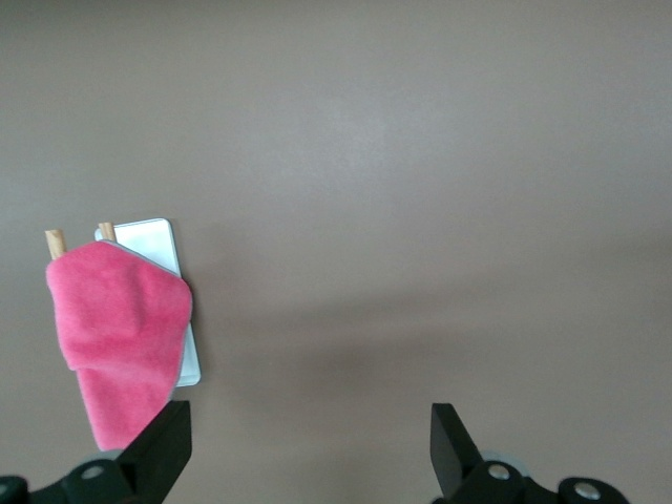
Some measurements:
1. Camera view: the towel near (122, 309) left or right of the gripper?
left
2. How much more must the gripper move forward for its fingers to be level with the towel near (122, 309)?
29.4 cm
